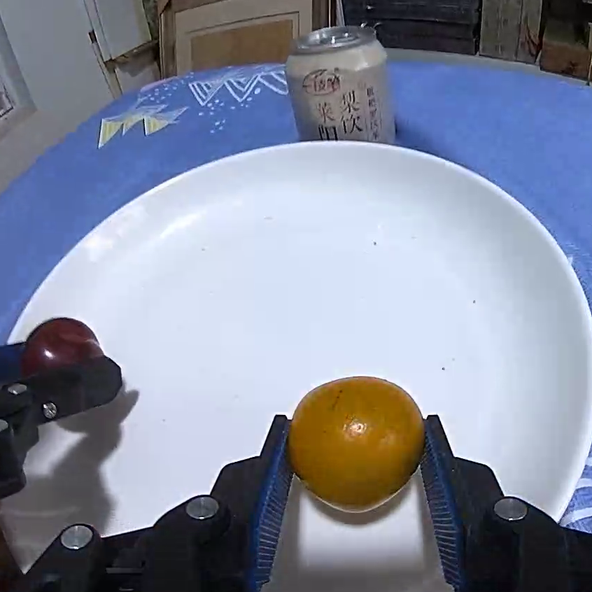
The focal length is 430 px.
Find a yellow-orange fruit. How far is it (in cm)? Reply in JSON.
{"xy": [357, 439], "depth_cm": 10.3}
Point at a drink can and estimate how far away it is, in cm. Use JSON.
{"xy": [341, 83], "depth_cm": 21.8}
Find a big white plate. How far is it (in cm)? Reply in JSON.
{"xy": [285, 261], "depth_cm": 21.3}
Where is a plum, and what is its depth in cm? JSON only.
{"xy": [59, 346], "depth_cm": 14.1}
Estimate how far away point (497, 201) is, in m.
0.183
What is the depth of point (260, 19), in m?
0.994
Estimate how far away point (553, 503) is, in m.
0.099
